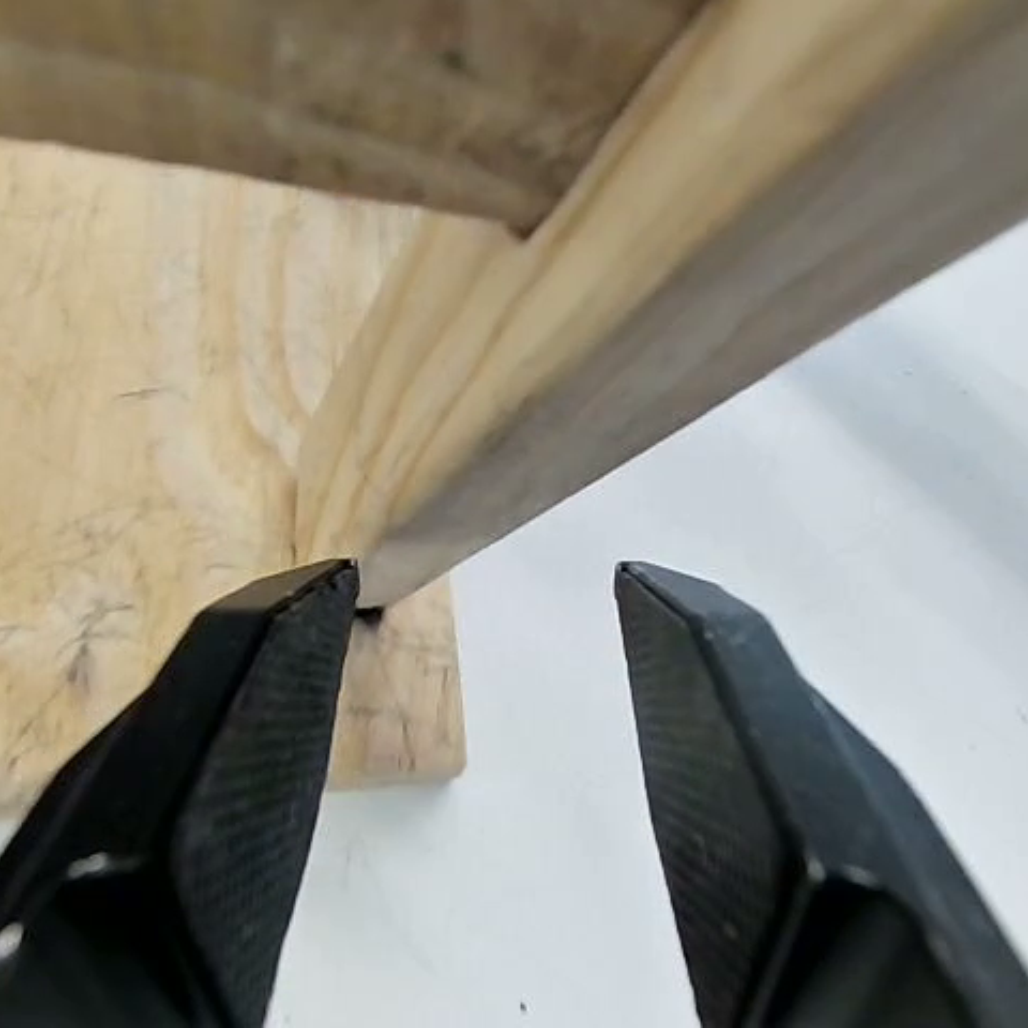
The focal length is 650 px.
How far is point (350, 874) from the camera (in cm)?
13.2
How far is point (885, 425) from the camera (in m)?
0.24
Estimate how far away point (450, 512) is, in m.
0.09
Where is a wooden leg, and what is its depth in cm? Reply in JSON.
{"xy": [817, 150], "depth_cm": 4.3}
